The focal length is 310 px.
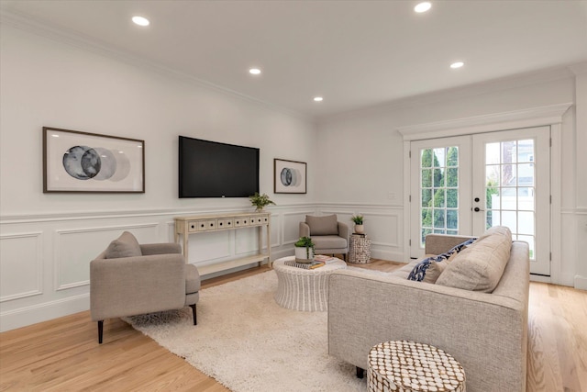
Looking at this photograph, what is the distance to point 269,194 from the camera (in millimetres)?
5172

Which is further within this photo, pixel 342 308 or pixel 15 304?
pixel 15 304

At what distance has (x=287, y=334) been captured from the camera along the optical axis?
2.52 metres

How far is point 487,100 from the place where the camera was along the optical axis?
4375mm

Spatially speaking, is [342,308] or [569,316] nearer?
[342,308]

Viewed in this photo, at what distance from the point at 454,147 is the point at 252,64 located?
3.21 meters

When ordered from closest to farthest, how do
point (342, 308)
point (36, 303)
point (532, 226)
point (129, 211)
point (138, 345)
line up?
point (342, 308) < point (138, 345) < point (36, 303) < point (129, 211) < point (532, 226)

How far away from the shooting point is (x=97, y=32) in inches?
116

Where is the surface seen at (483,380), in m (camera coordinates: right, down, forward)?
(0.86, 0.83, 1.40)

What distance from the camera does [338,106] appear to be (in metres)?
5.42

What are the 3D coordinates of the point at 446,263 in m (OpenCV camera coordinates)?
(1.00, 0.44, 2.03)

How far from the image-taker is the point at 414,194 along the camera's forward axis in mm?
5090

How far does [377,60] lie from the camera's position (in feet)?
11.5

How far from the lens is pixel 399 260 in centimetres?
523

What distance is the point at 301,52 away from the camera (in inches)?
131

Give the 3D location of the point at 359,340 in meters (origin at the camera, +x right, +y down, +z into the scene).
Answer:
(0.38, 0.83, 1.79)

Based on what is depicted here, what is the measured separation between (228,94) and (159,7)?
199 centimetres

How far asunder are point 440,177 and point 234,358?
4072mm

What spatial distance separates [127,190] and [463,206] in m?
4.54

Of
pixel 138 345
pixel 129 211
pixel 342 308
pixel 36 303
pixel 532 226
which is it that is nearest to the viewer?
pixel 342 308

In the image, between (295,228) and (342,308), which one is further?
(295,228)

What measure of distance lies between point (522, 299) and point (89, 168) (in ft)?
11.9

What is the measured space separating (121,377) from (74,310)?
1.52 metres
